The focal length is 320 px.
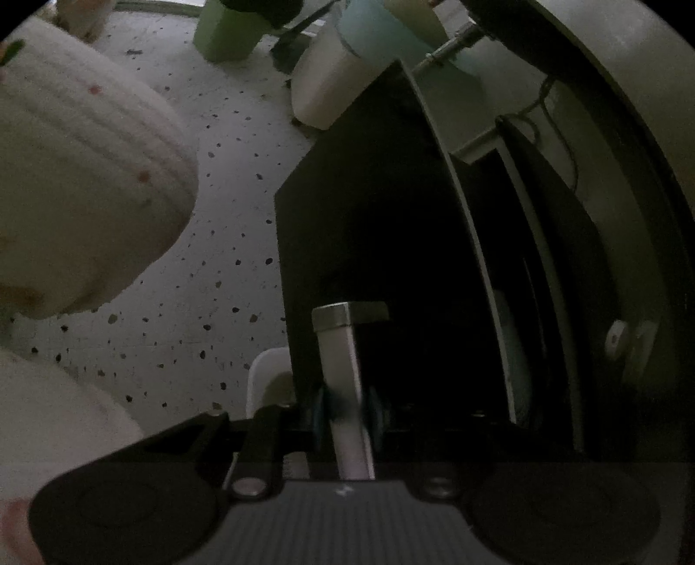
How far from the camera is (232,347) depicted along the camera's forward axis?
2.037ft

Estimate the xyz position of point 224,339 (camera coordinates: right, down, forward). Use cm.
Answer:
(-24.3, 4.6, 61.6)

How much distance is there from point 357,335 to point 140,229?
0.137 metres

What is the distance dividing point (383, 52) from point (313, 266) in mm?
601

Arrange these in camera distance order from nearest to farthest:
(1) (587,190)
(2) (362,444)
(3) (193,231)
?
(2) (362,444) < (1) (587,190) < (3) (193,231)

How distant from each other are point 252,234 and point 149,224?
0.578 metres

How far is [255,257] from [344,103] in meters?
0.495

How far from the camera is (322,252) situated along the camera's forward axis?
20.5 centimetres

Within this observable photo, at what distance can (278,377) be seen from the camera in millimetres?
462

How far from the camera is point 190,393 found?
0.548 metres

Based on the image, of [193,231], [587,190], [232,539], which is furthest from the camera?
[193,231]

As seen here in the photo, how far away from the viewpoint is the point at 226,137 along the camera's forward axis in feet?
2.369

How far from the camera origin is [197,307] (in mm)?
596

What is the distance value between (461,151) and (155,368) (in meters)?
0.585

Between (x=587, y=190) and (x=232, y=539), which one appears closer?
(x=232, y=539)

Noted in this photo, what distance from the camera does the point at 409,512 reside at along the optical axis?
49 mm

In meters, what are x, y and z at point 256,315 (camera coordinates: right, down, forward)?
(-0.189, -0.002, 0.669)

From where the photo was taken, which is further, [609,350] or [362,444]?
[609,350]

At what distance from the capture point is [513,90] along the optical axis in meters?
0.529

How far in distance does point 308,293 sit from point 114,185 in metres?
0.141

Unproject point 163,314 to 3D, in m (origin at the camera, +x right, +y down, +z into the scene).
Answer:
(-0.350, -0.005, 0.553)

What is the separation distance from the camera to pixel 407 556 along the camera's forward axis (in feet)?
0.127

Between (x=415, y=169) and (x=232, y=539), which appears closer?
(x=232, y=539)
